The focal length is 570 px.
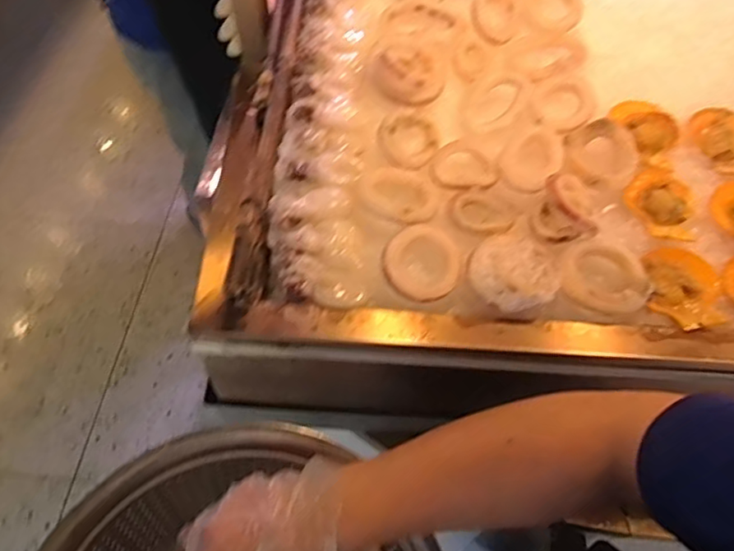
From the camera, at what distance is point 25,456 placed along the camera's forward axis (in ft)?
4.670

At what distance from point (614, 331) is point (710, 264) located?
10.9 centimetres

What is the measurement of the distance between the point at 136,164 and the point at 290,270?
6.117ft

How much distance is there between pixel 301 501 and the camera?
37.0 centimetres

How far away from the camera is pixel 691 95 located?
1.785 ft

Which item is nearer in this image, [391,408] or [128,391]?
[391,408]

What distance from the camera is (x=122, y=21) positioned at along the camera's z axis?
1.038 m

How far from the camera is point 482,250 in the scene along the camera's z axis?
45.2 cm

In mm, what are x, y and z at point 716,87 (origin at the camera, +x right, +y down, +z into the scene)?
(331, -178, 544)

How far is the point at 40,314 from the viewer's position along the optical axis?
1701 millimetres

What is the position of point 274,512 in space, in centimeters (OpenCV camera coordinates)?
(-6.0, 15.6, 37.3)

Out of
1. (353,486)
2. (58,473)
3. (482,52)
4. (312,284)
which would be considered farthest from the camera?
(58,473)

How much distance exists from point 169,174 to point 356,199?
166.1 centimetres

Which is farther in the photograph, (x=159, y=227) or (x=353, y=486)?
(x=159, y=227)

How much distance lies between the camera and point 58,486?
4.512ft

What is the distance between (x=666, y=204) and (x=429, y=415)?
284 mm

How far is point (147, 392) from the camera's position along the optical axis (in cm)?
151.5

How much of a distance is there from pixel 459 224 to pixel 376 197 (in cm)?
7.2

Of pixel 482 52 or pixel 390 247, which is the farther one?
pixel 482 52

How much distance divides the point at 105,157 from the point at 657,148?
2.194 meters

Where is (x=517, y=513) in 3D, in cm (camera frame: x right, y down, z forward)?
(8.8, 14.0, 33.5)

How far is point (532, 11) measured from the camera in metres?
0.565

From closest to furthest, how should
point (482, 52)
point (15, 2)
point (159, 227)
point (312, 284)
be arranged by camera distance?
point (312, 284) < point (482, 52) < point (159, 227) < point (15, 2)
